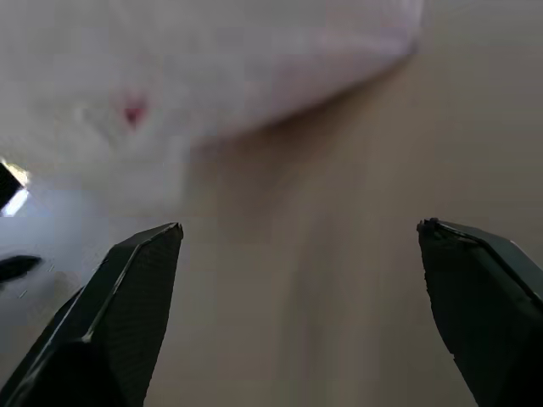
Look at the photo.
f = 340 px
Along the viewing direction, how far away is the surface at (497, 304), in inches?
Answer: approximately 2.5 inches
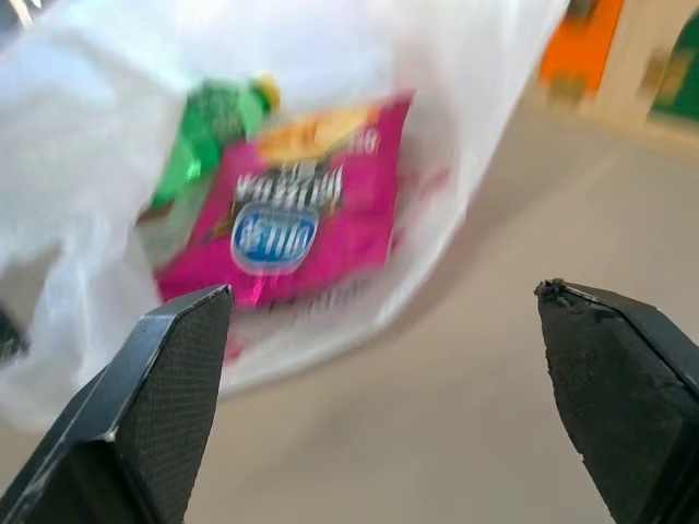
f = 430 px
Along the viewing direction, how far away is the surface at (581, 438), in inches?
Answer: approximately 3.2 inches
